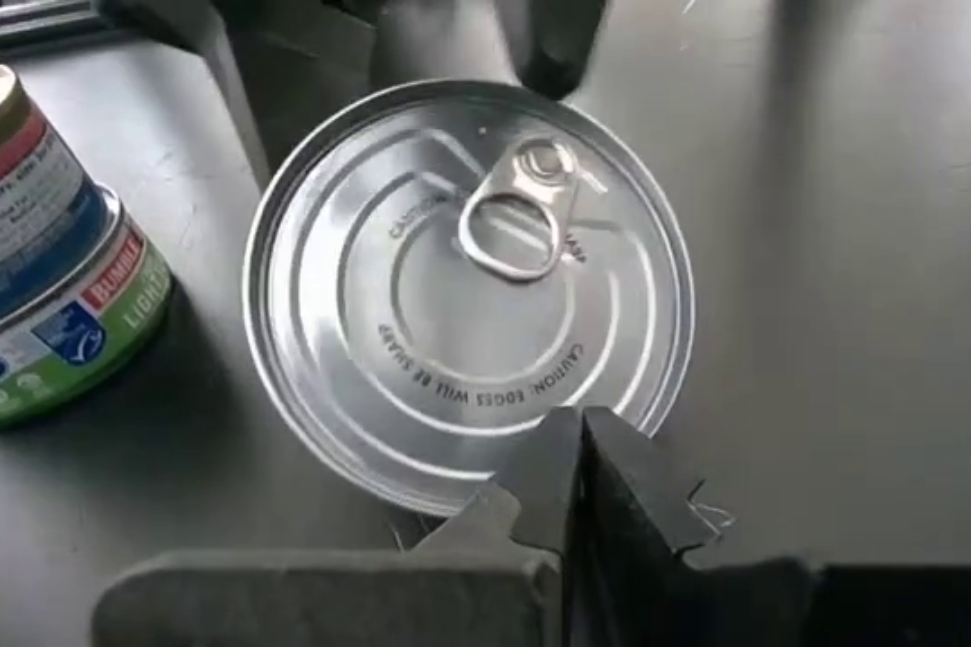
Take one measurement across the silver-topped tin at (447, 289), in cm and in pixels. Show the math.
Real size: about 8.6 cm
Edges: (258, 365), (666, 203)
Size in pixels = sqrt((666 - 258)^2 + (365 - 203)^2) = 439 px
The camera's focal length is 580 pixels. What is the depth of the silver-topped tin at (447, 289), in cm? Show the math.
Distance = focal length * real size / size in pixels = 580 * 8.6 / 439 = 11.4 cm
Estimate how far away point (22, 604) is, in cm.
13.3
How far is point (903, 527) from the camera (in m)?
0.117
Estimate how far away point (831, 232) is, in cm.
17.8
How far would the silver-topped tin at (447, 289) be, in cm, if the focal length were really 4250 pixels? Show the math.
Distance = focal length * real size / size in pixels = 4250 * 8.6 / 439 = 83.3 cm
